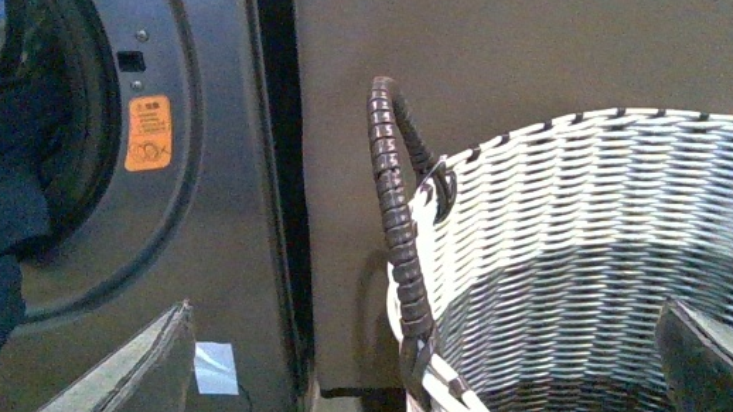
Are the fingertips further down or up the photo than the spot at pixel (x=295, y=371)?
up
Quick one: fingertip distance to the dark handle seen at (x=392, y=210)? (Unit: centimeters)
11.0
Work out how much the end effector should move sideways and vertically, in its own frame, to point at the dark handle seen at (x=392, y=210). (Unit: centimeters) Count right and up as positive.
0.1, -4.2
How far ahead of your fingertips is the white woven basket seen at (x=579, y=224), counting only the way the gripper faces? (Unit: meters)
0.306
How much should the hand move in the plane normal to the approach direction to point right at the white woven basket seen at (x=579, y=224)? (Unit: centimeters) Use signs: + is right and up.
16.4, -18.5
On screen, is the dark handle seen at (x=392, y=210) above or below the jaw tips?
above
